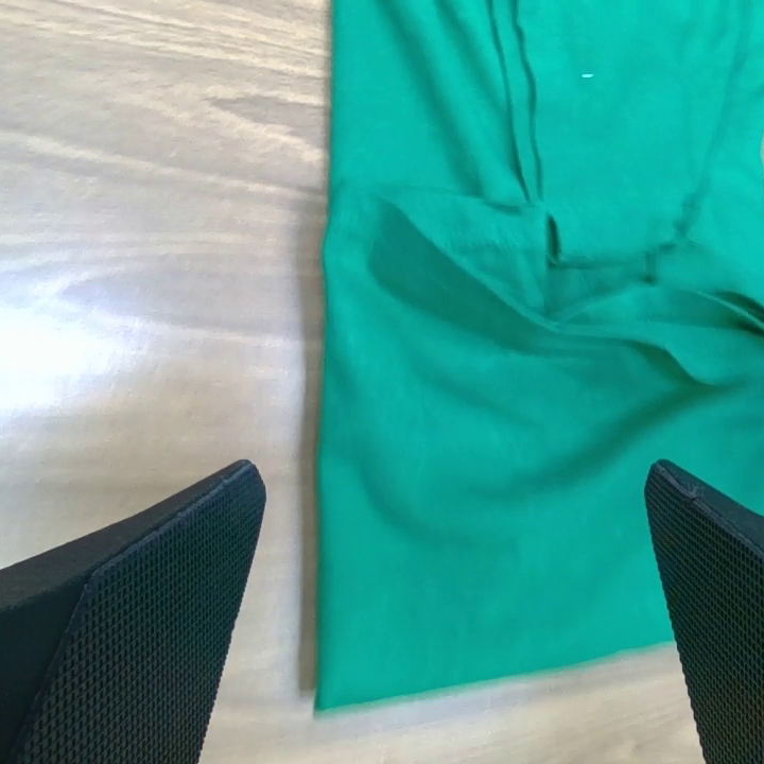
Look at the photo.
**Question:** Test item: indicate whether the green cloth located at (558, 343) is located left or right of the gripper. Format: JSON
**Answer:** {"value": "right"}

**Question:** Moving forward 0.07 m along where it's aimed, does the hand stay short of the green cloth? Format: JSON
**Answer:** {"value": true}

